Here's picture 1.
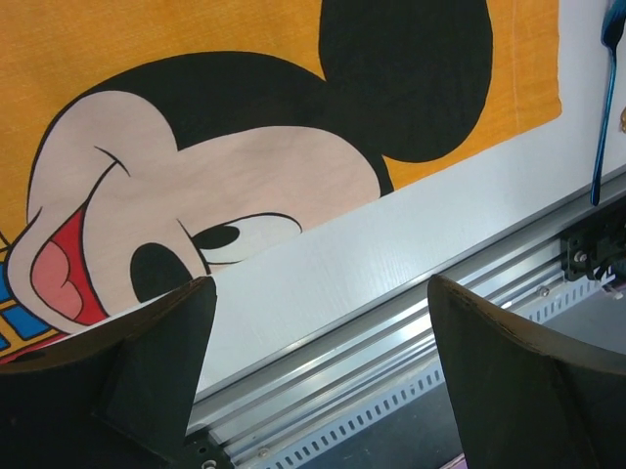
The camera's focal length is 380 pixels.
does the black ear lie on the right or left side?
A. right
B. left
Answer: A. right
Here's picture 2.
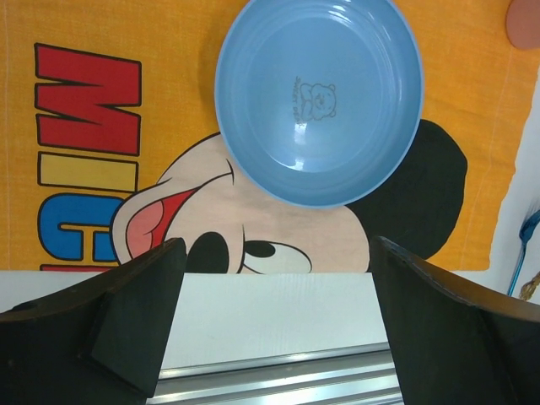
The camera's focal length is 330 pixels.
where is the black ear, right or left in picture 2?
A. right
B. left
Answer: A. right
